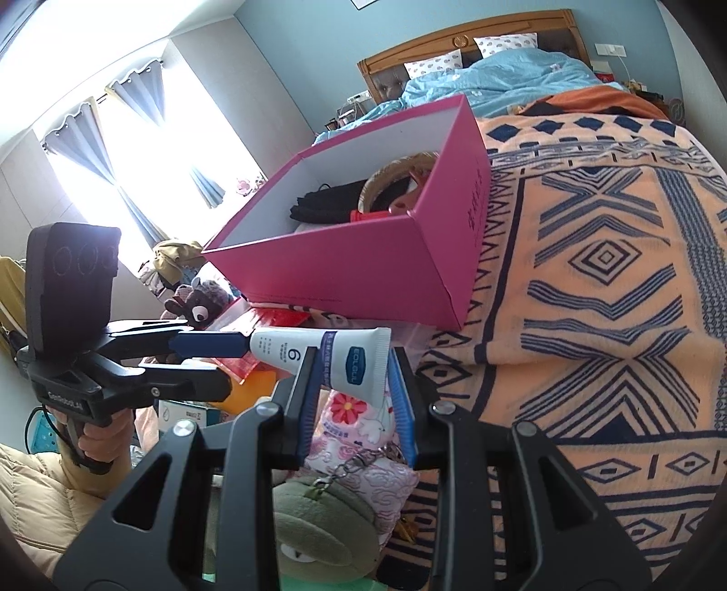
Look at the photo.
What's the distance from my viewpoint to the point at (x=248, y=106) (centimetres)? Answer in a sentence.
From the lens, the point at (x=248, y=106) is about 211.8cm away.

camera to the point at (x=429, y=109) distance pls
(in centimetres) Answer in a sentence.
The distance between the camera and the point at (x=429, y=109) comes out to 27.9cm.

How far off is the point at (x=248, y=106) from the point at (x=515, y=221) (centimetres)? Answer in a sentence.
In the real scene, the point at (x=515, y=221) and the point at (x=248, y=106) are separated by 273.8cm, point to point.

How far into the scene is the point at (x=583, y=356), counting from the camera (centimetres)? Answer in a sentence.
Looking through the camera, the point at (x=583, y=356) is about 11.8cm away.

